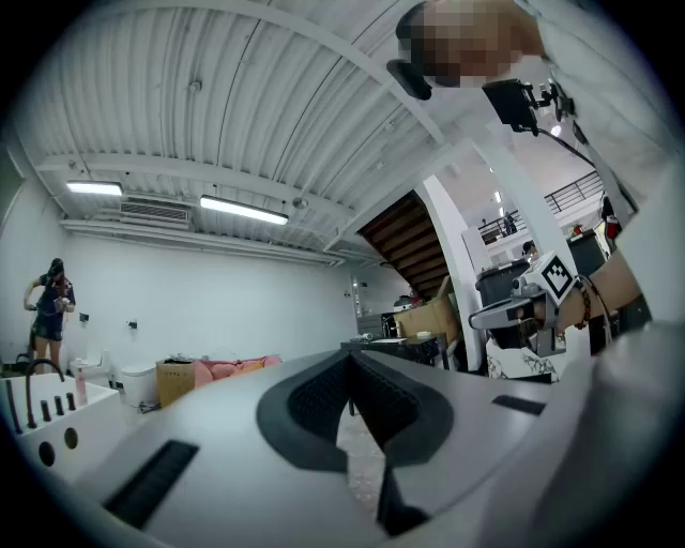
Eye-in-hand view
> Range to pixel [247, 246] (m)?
2.60 metres
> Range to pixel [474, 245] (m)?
2.10 metres
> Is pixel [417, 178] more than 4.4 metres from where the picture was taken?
no
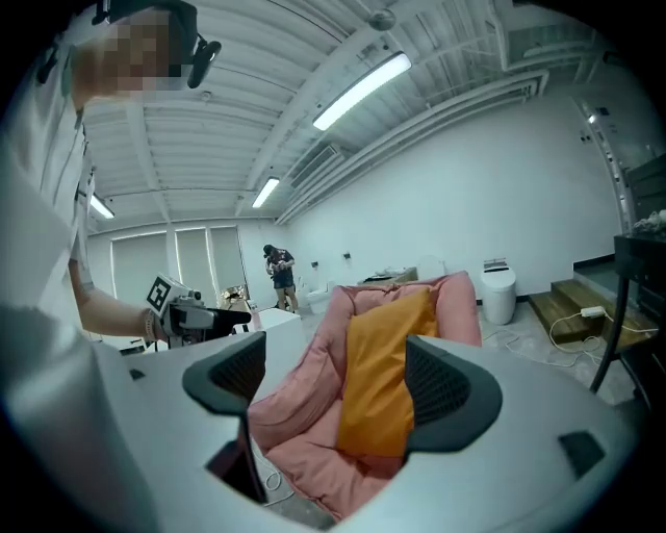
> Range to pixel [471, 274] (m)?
1.64 metres
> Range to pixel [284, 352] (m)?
1.24 metres
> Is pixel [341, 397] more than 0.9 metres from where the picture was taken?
no
